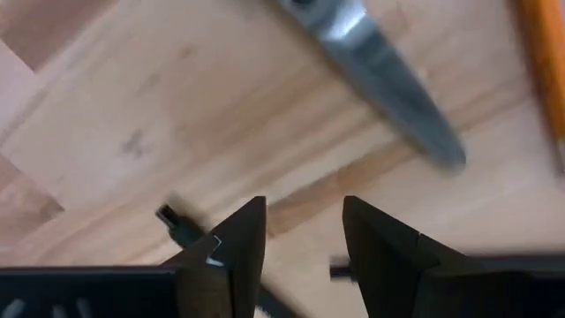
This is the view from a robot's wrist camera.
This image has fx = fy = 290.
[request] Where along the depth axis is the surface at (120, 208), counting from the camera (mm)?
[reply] Approx. 117 millimetres
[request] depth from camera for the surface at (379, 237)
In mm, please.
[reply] Approx. 75 millimetres
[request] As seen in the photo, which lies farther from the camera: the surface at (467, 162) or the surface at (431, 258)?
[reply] The surface at (467, 162)
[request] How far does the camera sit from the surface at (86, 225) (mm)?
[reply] Approx. 122 millimetres
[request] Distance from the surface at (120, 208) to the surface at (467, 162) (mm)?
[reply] Approx. 135 millimetres
